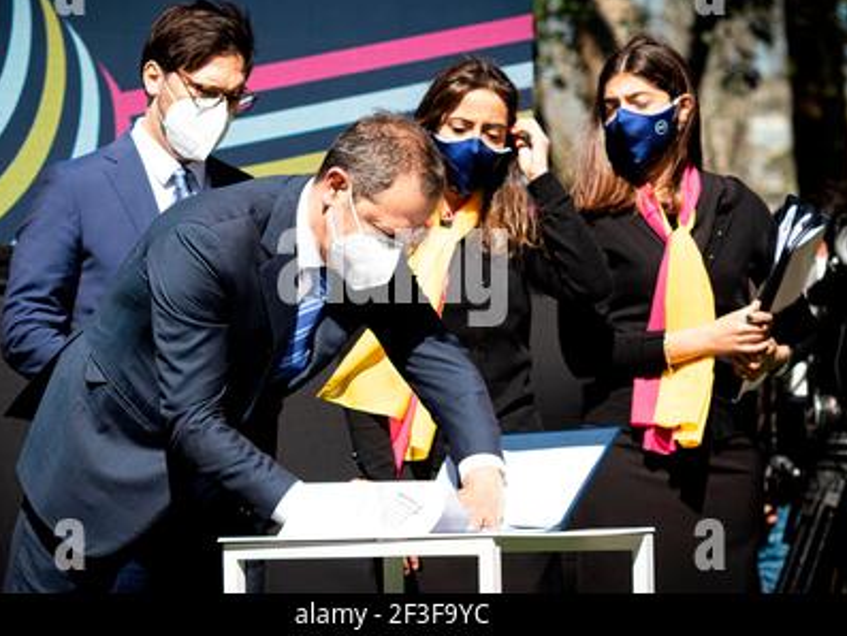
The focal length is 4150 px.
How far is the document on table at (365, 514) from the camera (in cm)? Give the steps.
Edge pixels: (276, 511), (451, 508)
True size ~ 31.7 cm
Size in pixels = sqrt((451 - 276)**2 + (511 - 508)**2) = 175 px
Distance from the camera = focal length * true size / size in pixels = 4150 * 31.7 / 175 = 751.7 cm
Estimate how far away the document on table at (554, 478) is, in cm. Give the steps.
Edge pixels: (502, 437), (617, 437)
True size ~ 23.1 cm
Size in pixels = 617 - 502 = 115 px
Distance from the camera = focal length * true size / size in pixels = 4150 * 23.1 / 115 = 833.6 cm
